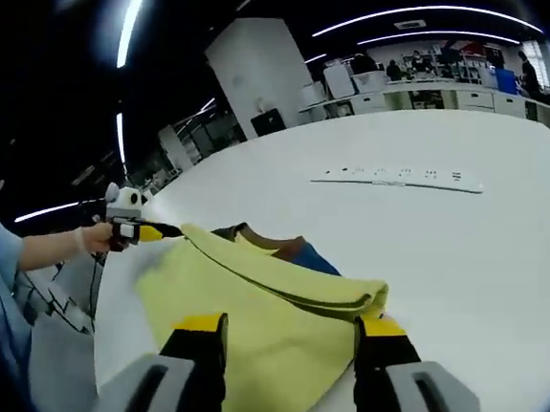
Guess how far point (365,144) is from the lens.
Looks like 17.0 in.

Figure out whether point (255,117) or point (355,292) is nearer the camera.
Point (355,292) is closer to the camera.

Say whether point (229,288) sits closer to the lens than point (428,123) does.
yes

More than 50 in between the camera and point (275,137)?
no

